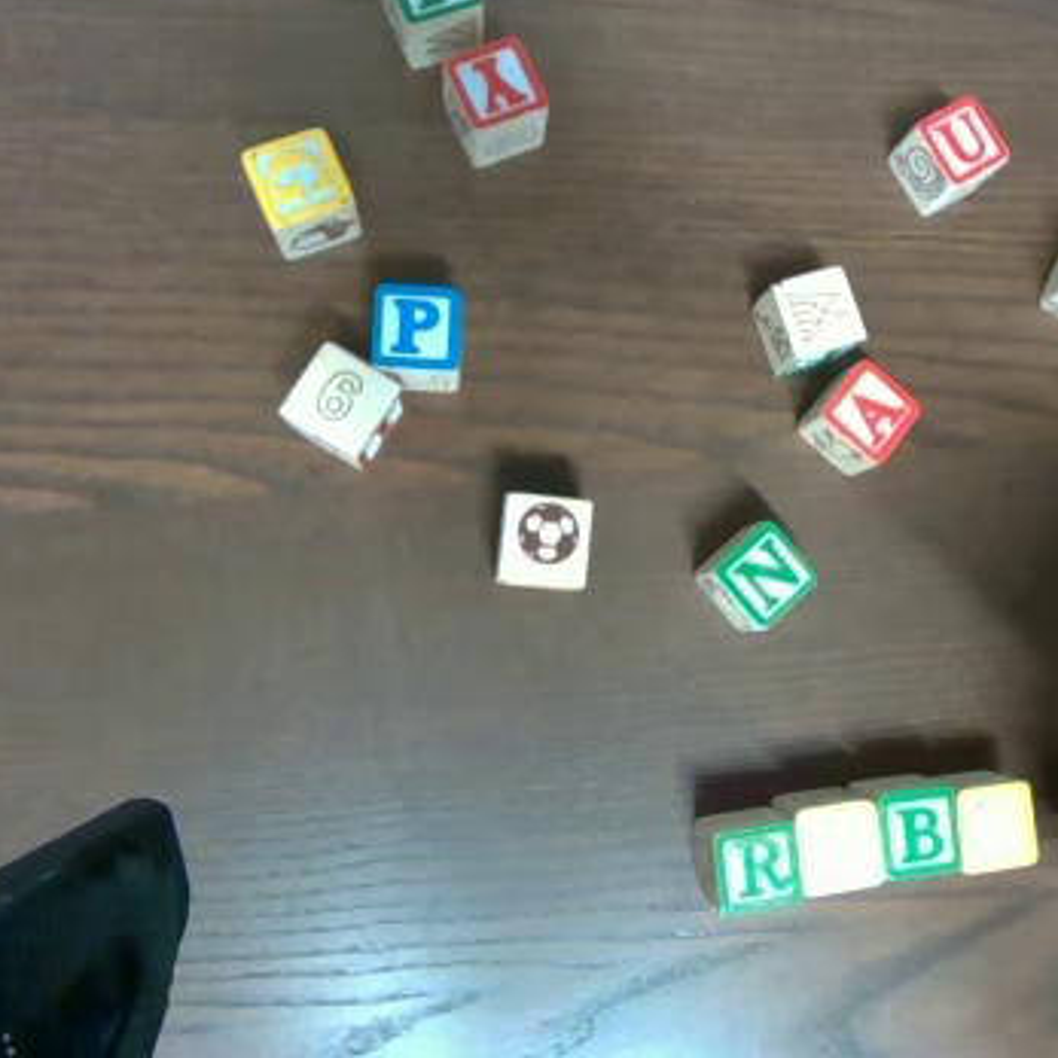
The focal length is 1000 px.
the block seen at [297, 175]_width: 3.0 centimeters
the red-lettered cube seen at [867, 413] real width: 3.7 centimeters
dist the red-lettered cube seen at [867, 413] to the block seen at [297, 175]: 21.8 centimeters
